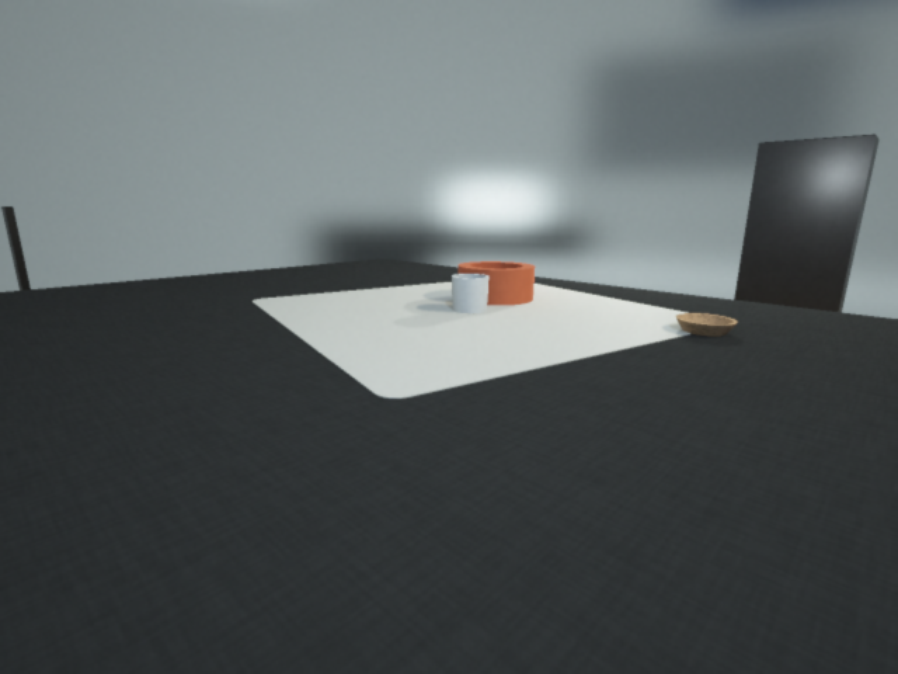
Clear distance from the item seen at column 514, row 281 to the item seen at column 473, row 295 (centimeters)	1.6
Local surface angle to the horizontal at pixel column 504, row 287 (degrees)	90
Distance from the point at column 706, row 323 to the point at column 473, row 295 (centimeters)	26.7
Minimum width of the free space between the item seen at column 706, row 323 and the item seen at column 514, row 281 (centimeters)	19.9
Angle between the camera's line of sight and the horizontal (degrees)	15
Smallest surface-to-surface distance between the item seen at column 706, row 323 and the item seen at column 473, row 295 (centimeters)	21.9
